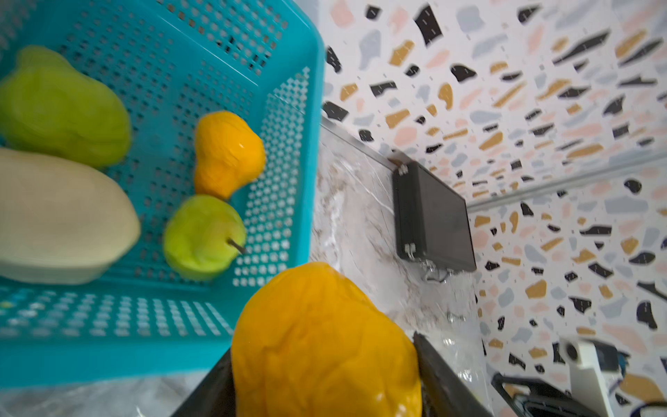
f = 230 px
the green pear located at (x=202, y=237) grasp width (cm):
6.6
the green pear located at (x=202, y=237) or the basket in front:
green pear
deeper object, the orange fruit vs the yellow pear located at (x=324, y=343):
orange fruit
